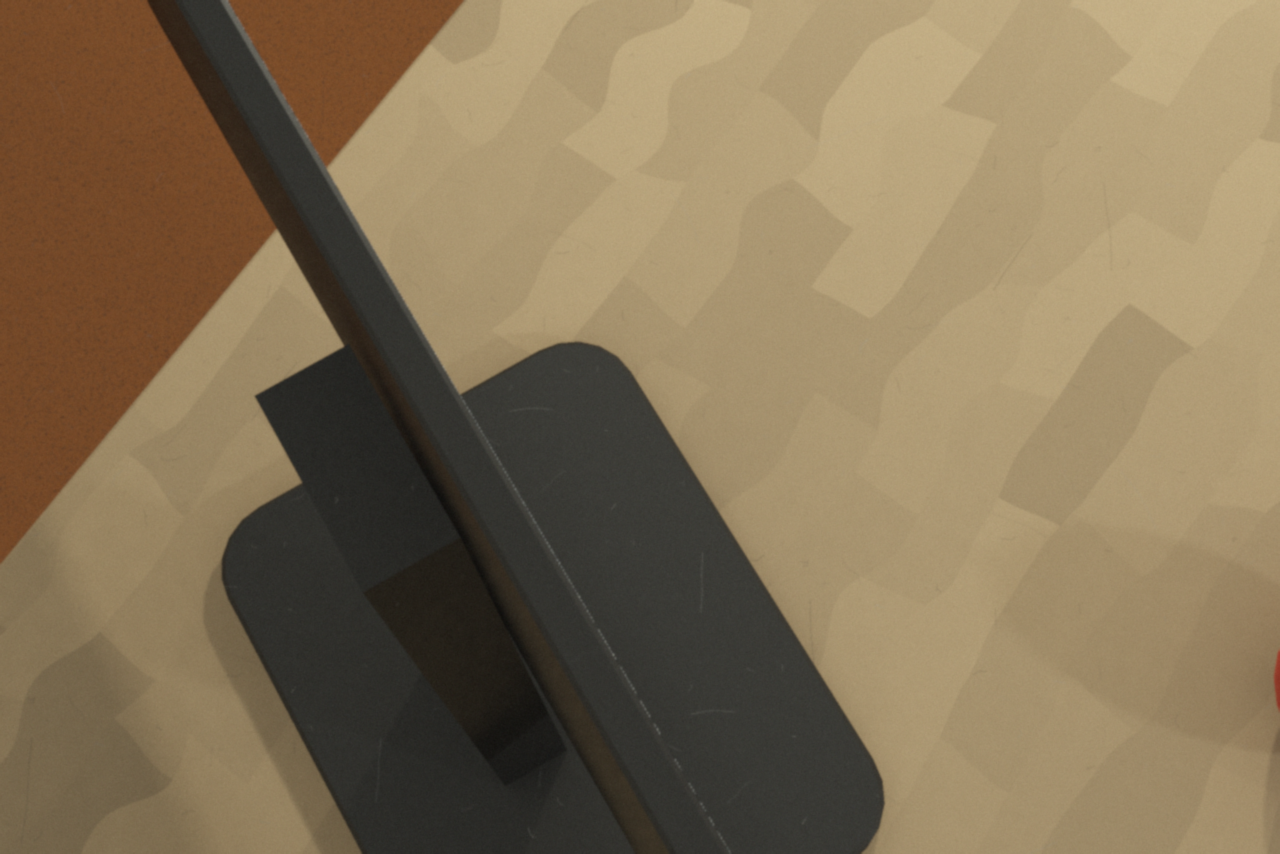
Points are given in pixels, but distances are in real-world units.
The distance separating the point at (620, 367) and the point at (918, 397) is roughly 4 inches.
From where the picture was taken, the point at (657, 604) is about 29 inches away.
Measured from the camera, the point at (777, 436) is 30 inches away.
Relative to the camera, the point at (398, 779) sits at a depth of 28 inches.
